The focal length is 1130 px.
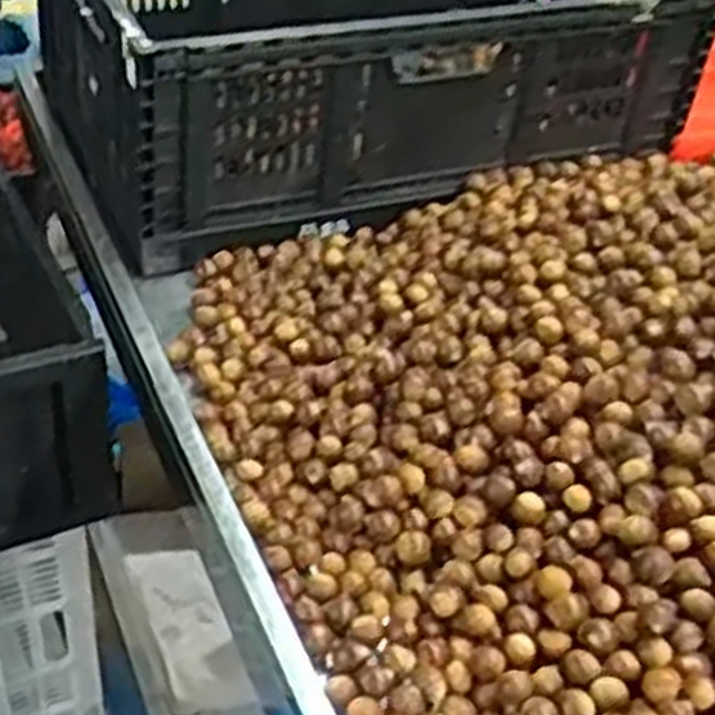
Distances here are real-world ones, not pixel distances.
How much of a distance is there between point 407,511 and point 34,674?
2.635ft

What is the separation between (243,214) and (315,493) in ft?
1.055

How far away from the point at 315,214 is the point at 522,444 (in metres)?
0.369

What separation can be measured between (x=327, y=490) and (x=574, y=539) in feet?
0.579

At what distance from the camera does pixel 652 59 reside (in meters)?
1.120

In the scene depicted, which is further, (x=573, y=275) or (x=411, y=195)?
(x=411, y=195)

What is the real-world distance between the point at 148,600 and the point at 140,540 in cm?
12.1

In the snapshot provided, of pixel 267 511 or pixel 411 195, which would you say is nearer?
pixel 267 511

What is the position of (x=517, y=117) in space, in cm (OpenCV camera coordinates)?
(15.2, -22.9, 111.5)

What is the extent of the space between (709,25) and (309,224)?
0.420 meters

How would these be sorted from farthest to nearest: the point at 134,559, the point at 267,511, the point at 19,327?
the point at 134,559
the point at 19,327
the point at 267,511

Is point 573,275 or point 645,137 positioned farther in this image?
point 645,137

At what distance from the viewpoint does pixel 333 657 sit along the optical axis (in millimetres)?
728

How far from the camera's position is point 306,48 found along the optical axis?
0.960 meters

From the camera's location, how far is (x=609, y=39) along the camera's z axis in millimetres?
1083

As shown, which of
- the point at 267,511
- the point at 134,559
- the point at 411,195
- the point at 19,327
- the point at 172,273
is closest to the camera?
the point at 267,511

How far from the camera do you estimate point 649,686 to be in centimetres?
70.3

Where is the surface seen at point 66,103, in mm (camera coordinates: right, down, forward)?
(-305, -266, 1178)

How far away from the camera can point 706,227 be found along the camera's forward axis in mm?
976

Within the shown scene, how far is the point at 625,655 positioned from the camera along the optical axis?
719 millimetres

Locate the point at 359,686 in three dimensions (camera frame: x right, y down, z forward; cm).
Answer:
(0.1, 20.9, 70.9)

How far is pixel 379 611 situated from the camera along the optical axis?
29.97 inches

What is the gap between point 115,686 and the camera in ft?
4.975
